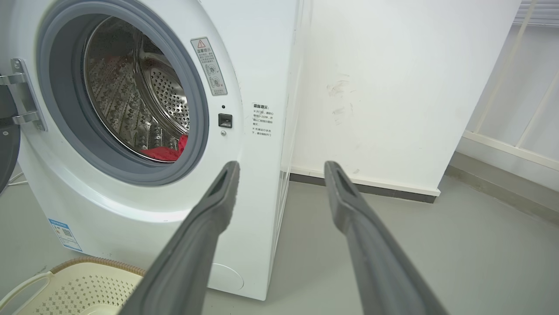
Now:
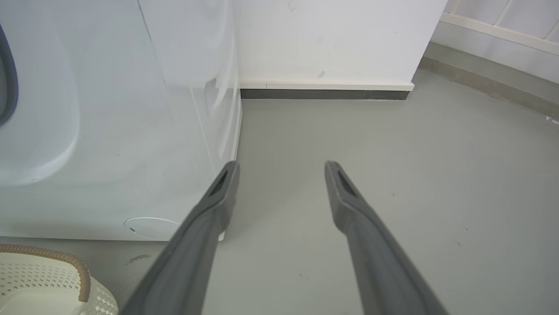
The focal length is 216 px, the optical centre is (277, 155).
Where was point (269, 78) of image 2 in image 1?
[313, 168]
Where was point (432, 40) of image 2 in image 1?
[459, 152]
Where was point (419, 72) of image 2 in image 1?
[447, 179]
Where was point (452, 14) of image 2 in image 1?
[475, 133]
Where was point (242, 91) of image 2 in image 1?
[290, 175]
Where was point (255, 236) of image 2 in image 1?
[290, 303]
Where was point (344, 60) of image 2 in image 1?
[377, 163]
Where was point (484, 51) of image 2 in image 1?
[510, 167]
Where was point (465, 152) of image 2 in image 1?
[490, 261]
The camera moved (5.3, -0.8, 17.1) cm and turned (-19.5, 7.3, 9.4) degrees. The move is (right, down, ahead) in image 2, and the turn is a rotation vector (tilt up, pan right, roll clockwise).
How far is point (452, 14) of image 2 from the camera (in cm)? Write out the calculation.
Same point in image 1: (475, 133)
Lens distortion: too large to triangulate
Estimated depth ≈ 107.7 cm
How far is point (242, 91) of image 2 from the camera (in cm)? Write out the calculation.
Same point in image 1: (290, 175)
Lens distortion: small
With the camera's turn undone = (290, 175) rotated by (19.5, -7.3, -9.4) degrees = (259, 100)
Disparity in x = 259 - 242 = 17 px
Pixels from centre = 259 - 277 = -18 px
Depth = (focal length * move right - pixels from centre * move ahead) / disparity = (216 * 5.3 - (-18) * 17.1) / 17 = (1144.8 - (-307.8)) / 17 = 1452.6 / 17 = 85.4 cm
